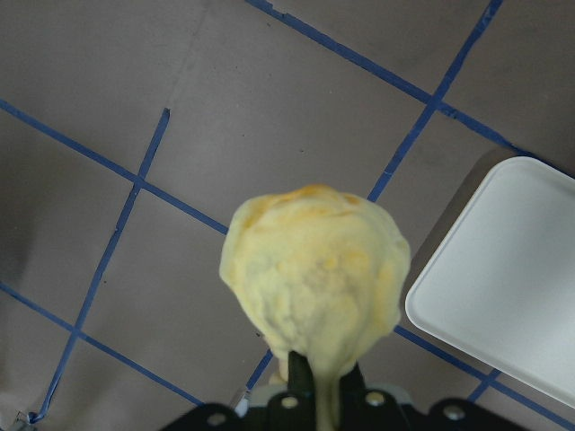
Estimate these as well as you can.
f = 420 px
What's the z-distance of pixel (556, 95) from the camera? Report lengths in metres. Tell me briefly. The estimated depth of pixel (556, 95) from the camera is 0.405 metres.
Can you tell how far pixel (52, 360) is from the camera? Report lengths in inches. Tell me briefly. From the lens, pixel (52, 360) is about 23.5 inches away.
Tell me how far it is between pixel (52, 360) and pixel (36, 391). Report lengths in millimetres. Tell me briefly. Measured point to point, pixel (52, 360) and pixel (36, 391) are 70 millimetres apart.
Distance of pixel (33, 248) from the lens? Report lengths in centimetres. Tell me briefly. Relative to the camera, pixel (33, 248) sits at a depth of 54.8 centimetres.
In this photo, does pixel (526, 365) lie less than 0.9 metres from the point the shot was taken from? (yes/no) yes
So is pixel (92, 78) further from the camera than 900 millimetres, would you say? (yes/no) no
